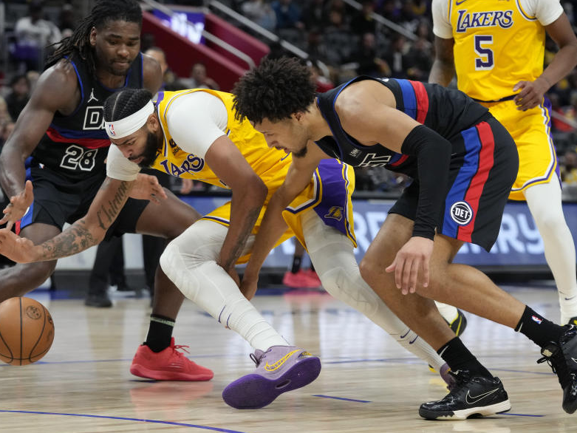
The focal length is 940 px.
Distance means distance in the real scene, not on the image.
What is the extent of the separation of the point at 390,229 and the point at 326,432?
91 cm

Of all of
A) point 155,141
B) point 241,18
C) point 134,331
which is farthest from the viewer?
point 241,18

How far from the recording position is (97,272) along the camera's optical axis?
8576mm

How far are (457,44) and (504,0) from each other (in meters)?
0.35

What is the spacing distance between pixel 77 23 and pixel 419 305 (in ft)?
8.64

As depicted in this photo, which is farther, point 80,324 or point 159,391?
point 80,324

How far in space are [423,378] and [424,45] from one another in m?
13.6

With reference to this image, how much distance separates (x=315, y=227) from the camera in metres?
4.36

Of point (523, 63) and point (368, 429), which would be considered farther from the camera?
point (523, 63)

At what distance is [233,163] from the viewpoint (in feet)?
12.8

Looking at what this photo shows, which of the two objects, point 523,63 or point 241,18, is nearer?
point 523,63

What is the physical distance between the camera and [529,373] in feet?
16.0

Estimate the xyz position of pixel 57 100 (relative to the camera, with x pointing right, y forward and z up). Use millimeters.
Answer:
(-1166, 4727, 589)

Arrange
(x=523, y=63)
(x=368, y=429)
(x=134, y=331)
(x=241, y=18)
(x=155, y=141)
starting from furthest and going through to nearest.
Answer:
(x=241, y=18), (x=134, y=331), (x=523, y=63), (x=155, y=141), (x=368, y=429)

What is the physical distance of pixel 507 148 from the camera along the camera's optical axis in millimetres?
3796

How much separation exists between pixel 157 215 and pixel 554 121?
45.1 ft

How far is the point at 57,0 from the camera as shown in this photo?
15169 millimetres

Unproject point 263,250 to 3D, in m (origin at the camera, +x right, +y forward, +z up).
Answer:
(-0.11, 4.23, -0.15)

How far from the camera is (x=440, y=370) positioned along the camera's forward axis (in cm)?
414

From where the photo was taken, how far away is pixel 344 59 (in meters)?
16.9

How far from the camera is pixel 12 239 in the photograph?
4.03 metres

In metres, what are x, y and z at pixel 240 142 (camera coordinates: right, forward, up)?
(-0.22, 4.39, 0.34)

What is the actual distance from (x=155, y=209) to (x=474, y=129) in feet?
5.88
